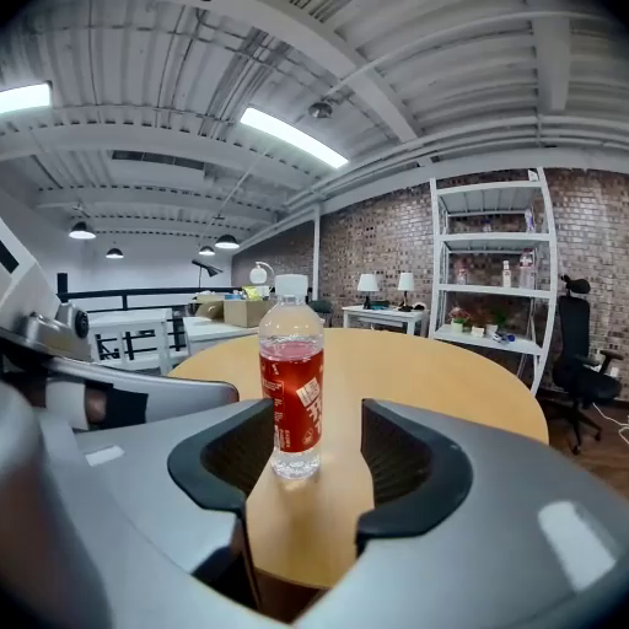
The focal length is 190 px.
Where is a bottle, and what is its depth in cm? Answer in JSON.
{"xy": [290, 331], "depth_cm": 16.0}
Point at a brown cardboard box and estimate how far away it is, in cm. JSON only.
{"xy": [243, 313], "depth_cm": 89.3}
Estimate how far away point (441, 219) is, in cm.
184.8
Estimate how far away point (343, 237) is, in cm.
303.5
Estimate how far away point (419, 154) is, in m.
1.624
